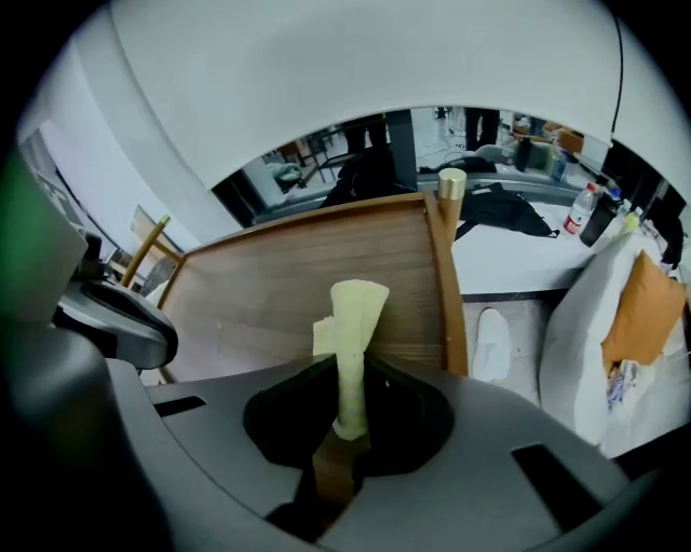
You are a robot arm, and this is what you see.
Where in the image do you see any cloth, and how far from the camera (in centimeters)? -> [351, 323], 10.2 centimeters
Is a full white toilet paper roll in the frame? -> no
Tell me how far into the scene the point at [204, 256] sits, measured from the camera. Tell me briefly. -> Looks like 31.9 centimeters.
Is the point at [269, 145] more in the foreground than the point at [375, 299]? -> no
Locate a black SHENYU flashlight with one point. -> I don't see a black SHENYU flashlight.
